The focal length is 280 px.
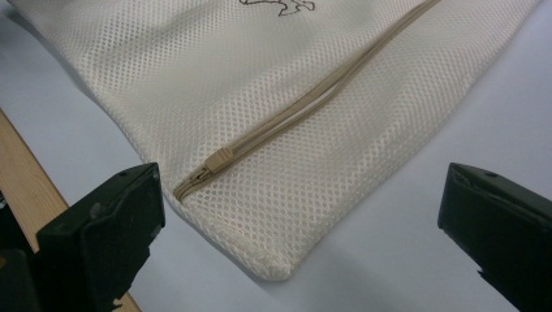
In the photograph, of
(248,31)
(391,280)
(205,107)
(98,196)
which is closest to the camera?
(98,196)

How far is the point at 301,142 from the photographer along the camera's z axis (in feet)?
0.588

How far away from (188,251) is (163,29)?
19.7 cm

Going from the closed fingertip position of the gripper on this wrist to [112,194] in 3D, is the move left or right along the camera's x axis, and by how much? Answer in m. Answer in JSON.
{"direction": "left", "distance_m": 0.050}

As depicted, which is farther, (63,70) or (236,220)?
(63,70)

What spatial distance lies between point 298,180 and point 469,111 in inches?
5.24

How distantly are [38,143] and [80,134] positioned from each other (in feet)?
0.114

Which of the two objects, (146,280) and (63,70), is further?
(63,70)

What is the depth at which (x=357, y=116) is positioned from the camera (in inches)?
7.36

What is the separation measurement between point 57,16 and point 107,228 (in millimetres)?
297

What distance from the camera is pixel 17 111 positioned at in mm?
233

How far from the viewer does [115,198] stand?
0.069 metres

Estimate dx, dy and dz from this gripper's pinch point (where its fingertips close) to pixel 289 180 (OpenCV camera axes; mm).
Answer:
(-1, 8, 52)

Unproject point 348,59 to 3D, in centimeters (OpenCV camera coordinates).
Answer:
(5.5, -7.3, 21.5)

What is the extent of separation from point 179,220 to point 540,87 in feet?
0.874

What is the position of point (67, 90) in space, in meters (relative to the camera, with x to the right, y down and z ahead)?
(-0.177, -0.056, 0.239)

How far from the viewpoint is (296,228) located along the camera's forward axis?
5.84 inches

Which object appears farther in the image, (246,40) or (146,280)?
(246,40)

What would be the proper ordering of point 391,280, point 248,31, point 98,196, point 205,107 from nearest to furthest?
point 98,196
point 391,280
point 205,107
point 248,31

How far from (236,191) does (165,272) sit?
5.5 cm

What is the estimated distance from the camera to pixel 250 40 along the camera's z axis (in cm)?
24.2

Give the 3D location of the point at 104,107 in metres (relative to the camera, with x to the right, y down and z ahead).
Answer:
(-0.132, -0.038, 0.218)

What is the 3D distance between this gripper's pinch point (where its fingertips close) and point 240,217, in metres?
0.057

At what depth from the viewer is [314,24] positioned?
0.245 m

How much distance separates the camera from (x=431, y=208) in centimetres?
15.6

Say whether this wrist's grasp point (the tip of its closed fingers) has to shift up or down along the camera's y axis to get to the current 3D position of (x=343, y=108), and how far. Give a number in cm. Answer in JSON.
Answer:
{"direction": "up", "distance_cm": 3.9}

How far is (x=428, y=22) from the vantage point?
232 mm
